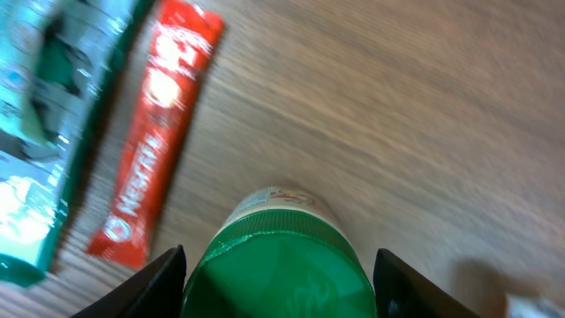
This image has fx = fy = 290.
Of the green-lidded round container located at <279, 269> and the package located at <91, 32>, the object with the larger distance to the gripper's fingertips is the package.
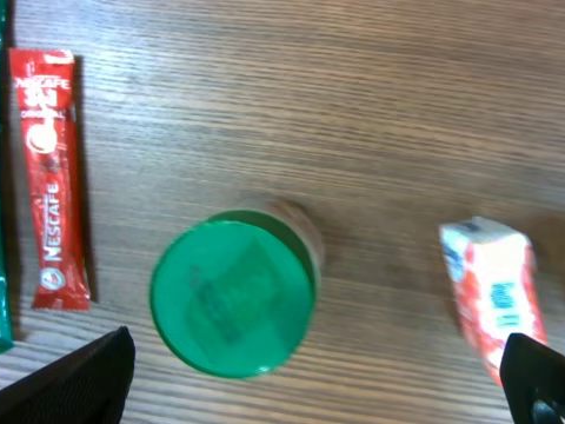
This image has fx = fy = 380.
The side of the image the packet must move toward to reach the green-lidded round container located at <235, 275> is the right.
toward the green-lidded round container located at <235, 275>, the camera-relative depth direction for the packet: closer
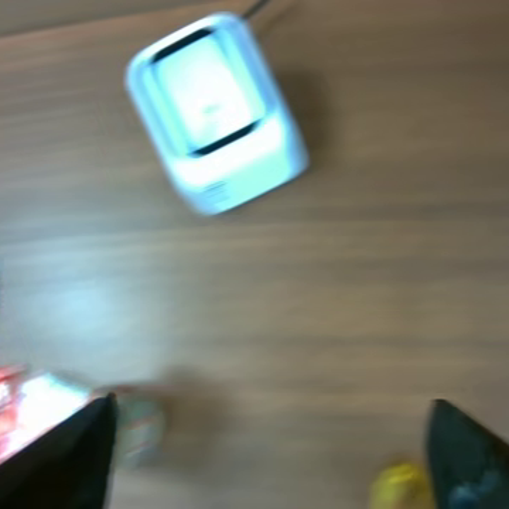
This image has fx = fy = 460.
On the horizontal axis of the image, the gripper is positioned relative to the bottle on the left.
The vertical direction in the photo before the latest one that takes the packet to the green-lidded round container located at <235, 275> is down.
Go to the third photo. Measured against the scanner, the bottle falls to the right in the image.
